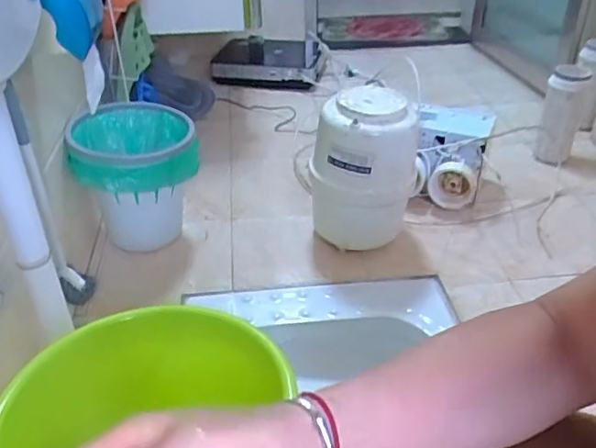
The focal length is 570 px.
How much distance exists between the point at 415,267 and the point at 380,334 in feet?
0.611

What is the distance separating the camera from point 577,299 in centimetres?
36.2

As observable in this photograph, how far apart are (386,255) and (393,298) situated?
14.0cm

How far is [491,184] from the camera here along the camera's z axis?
1471 millimetres

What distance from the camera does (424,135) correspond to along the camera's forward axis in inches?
55.10

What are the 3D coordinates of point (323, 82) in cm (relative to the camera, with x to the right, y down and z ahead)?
(9.1, -51.4, 205.3)

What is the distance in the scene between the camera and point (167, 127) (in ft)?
4.153

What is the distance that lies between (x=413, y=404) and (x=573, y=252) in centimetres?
121.9

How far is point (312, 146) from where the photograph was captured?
1.705 m

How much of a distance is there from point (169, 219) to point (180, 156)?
184mm

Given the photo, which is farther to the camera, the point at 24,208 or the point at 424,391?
the point at 24,208

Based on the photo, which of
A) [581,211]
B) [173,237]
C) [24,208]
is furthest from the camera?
[581,211]

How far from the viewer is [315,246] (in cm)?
127.3

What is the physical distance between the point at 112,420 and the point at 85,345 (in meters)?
0.097

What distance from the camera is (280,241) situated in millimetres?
1367

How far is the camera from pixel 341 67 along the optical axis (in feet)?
7.265

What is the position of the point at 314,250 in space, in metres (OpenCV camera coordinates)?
(0.038, 0.058, 1.266)

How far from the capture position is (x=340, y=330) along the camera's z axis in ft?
3.804

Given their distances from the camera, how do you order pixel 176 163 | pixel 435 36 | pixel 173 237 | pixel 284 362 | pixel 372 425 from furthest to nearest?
1. pixel 435 36
2. pixel 173 237
3. pixel 176 163
4. pixel 284 362
5. pixel 372 425

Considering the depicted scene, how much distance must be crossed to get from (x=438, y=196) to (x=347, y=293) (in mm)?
400

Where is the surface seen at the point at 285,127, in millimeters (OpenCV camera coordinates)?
(-38, -300, 1759)

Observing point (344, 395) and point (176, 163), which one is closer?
point (344, 395)

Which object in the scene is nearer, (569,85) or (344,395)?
(344,395)
